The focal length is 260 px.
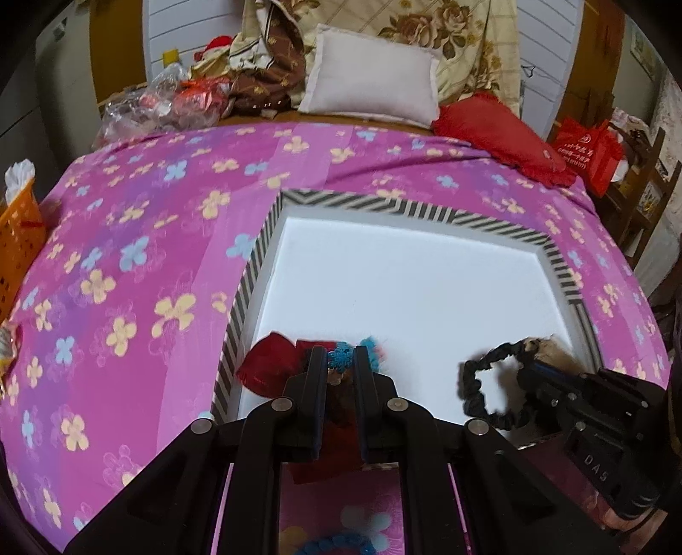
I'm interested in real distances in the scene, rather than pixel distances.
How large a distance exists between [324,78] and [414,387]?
780 mm

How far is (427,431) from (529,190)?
0.55 metres

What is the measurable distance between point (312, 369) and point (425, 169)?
1.241ft

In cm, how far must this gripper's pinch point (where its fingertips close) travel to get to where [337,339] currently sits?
6.1

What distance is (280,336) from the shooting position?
0.17 meters

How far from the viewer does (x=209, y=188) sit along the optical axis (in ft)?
0.99

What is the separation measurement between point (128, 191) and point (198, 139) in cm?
19.1

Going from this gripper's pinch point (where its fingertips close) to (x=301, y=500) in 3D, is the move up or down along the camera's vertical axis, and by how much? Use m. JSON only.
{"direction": "down", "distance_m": 0.097}

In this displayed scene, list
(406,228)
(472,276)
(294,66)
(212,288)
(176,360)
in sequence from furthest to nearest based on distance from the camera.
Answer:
(294,66), (406,228), (472,276), (212,288), (176,360)

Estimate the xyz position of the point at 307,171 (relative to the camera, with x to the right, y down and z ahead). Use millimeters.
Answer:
(-45, -152, 321)

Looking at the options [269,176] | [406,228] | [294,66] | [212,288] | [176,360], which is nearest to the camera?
[176,360]

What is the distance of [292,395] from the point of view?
88 millimetres

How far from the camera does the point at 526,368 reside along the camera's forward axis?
0.14 metres

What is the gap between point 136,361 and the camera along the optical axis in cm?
16.0

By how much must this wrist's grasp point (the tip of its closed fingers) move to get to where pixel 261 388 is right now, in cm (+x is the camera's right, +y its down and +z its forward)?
(-4.9, 2.8, 1.8)

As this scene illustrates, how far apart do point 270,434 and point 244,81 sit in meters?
0.81

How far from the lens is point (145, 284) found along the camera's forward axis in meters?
0.20

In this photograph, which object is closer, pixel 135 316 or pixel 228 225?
pixel 135 316

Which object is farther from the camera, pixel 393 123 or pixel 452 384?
pixel 393 123

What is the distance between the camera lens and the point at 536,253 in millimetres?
273

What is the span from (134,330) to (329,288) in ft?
0.59

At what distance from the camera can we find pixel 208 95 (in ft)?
1.68

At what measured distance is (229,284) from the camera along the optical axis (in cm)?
21.4

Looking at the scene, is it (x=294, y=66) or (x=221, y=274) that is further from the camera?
(x=294, y=66)

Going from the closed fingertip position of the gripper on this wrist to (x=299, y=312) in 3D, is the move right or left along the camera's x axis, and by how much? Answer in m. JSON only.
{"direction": "left", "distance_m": 0.033}

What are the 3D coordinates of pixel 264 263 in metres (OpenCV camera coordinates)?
(-0.063, -0.019, 0.209)

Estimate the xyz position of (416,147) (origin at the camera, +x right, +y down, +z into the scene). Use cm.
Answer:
(13.1, -24.3, 40.2)
